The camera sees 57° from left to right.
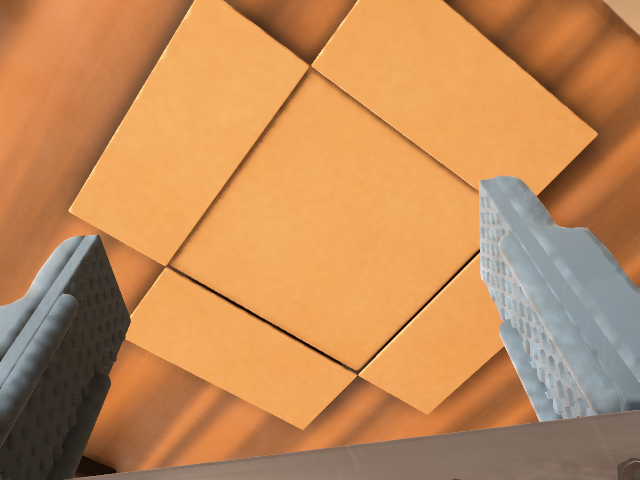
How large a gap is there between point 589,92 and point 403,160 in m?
0.102

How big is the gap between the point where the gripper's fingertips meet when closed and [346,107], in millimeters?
160

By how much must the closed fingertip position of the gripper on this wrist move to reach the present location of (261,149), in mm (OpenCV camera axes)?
(-24, -51, 153)

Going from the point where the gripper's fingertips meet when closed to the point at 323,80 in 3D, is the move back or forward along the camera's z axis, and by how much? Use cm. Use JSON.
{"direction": "forward", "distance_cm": 13.6}

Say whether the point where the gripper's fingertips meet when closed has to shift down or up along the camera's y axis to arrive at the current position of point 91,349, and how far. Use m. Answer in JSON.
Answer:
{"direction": "down", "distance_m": 0.021}

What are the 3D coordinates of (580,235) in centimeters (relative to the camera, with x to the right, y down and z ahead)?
(5.0, -0.1, 11.4)

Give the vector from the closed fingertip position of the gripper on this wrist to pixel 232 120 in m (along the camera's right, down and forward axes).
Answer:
(-0.037, -0.064, 0.143)

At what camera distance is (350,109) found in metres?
0.297

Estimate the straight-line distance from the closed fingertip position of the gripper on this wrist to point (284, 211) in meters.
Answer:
0.172

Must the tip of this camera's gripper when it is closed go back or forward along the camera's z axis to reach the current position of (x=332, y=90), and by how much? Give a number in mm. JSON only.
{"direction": "forward", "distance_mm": 138}

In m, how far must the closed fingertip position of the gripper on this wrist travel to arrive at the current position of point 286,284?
0.195

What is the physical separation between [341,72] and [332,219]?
81 mm

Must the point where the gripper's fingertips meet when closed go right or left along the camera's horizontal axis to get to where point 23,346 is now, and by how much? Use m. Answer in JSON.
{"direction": "left", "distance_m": 0.049}

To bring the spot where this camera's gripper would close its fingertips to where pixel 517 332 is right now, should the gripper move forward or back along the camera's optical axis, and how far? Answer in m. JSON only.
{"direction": "back", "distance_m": 0.027}

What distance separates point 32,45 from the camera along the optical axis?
0.288 metres

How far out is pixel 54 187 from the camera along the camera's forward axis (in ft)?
1.064

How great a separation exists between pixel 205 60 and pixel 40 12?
8.1 centimetres

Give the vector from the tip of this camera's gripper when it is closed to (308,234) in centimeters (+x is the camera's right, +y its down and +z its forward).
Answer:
(0.0, -0.7, 17.7)

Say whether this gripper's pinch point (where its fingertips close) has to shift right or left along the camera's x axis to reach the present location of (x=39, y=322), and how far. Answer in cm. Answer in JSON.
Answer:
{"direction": "left", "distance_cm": 4.9}

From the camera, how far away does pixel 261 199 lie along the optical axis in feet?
1.049
